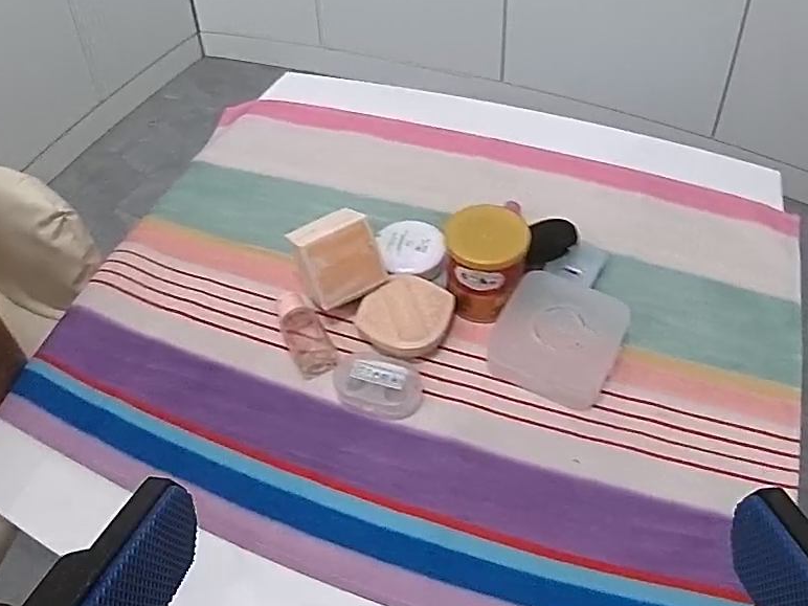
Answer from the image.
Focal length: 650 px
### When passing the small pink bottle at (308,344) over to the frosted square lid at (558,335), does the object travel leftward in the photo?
no

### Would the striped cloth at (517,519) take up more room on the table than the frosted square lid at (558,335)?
yes

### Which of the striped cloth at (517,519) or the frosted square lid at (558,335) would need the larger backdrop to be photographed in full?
the striped cloth

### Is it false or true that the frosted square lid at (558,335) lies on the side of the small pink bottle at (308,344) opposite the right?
false

